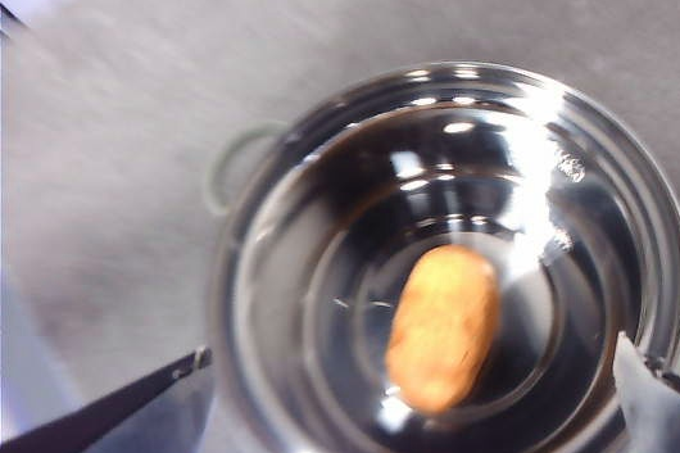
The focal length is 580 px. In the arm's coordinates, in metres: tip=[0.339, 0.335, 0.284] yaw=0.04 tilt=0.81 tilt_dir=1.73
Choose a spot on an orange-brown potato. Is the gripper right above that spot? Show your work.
Orange-brown potato: pixel (445, 326)
Going straight down, the gripper lands at: (460, 450)
Offset right in the image ≈ -0.005 m
Offset up in the image ≈ 0.059 m
Image right, in the arm's axes = (cos(yaw), sin(yaw)) = (cos(0.04), sin(0.04)) = (0.999, 0.040)
Image up, in the arm's axes = (-sin(yaw), cos(yaw)) = (-0.040, 0.999)
Move = offset right × image right + offset up × image up = -0.005 × (0.999, 0.040) + 0.059 × (-0.040, 0.999) = (-0.007, 0.059) m
Target = tip + move = (0.339, 0.335) + (-0.007, 0.059) = (0.332, 0.394) m
Length of the move = √((-0.007)² + 0.059²) = 0.059 m
Lined up (within 0.02 m)? 0.059 ≥ 0.02, so no
